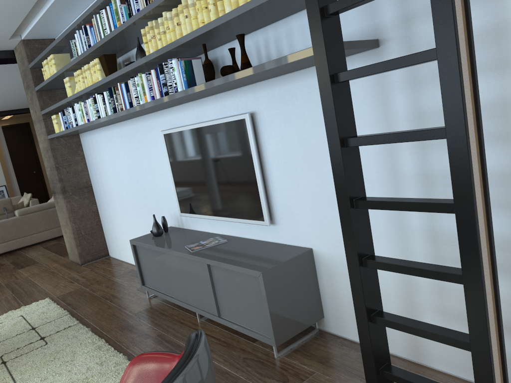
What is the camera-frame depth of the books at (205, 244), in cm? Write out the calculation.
Opposite edges: (187, 249), (224, 238)
Actual size parallel to the image plane ≈ 30.7 cm
Size in the image = √((224 − 187)² + (249 − 238)²) = 39 px
Focal length ≈ 440 px
Depth = focal length × actual size ÷ size in the image = 440 × 30.7 ÷ 39 = 346.4 cm
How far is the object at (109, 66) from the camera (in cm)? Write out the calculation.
Opposite edges: (103, 54), (111, 74)
Actual size parallel to the image plane ≈ 19.6 cm
Size in the image = √((111 − 103)² + (74 − 54)²) = 22 px
Depth = focal length × actual size ÷ size in the image = 440 × 19.6 ÷ 22 = 392.0 cm
